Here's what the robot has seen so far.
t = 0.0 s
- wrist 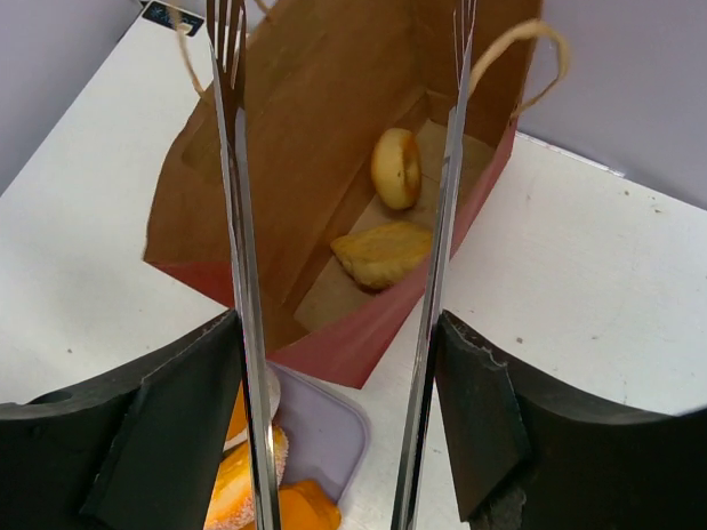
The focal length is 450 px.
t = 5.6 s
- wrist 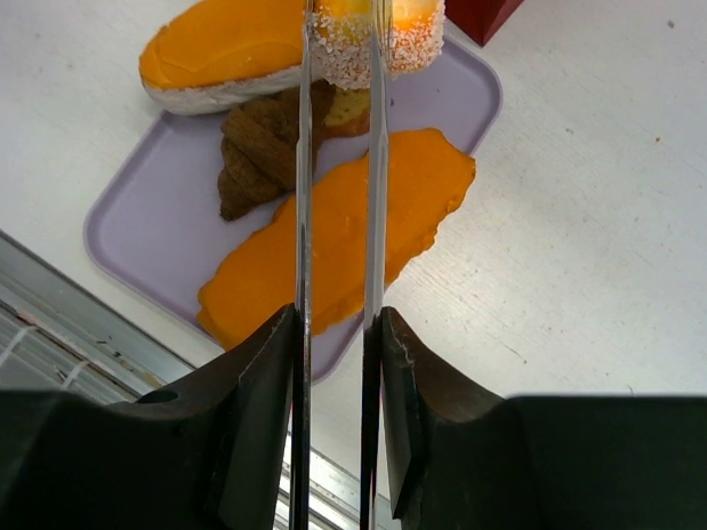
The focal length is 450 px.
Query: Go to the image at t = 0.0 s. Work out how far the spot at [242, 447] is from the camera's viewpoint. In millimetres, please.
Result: 414 millimetres
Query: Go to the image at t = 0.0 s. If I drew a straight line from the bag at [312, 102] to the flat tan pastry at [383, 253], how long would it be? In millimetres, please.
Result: 170 millimetres
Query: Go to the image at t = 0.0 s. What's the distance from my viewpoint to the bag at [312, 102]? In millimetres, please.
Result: 354 millimetres
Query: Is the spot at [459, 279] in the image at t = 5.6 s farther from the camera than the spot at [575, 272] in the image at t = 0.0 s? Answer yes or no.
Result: no
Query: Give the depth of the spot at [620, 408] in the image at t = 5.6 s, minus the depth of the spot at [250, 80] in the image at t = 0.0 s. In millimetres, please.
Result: -256 millimetres
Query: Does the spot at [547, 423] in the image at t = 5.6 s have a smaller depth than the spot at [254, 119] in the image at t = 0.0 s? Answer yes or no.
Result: yes
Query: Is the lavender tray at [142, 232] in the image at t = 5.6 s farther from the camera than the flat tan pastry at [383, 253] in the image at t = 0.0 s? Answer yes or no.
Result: no
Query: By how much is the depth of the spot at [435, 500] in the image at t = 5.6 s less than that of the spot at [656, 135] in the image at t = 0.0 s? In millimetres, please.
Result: 372 millimetres
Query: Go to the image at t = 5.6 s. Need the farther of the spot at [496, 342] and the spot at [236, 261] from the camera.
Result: the spot at [496, 342]
